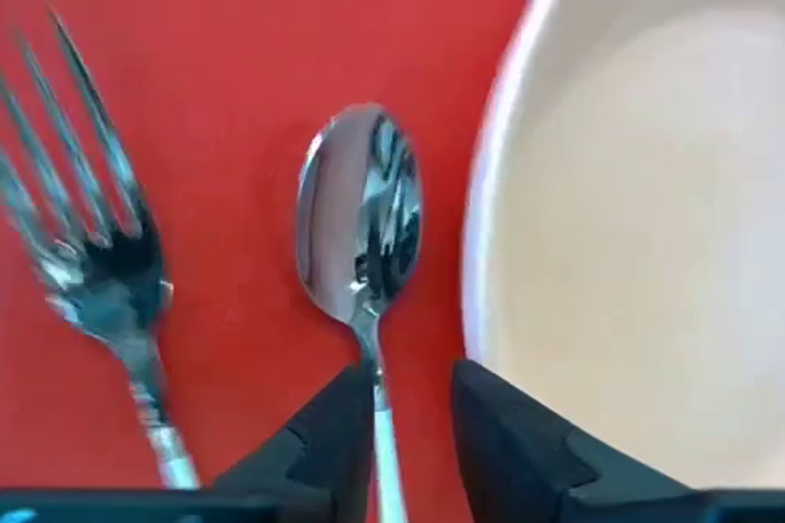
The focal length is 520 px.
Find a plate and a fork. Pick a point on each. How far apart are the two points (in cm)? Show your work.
Plate: pixel (673, 232), depth ≈ 17.2 cm
Fork: pixel (100, 271), depth ≈ 11.3 cm
Difference in the image plane ≈ 16.0 cm
Depth difference = 17.2 − 11.3 = 5.9 cm
Total distance = √(difference in the image plane² + depth difference²) = √(16.0² + 5.9²) = 17.1 cm
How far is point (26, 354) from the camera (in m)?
0.113
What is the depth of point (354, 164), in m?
0.120
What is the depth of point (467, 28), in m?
0.143
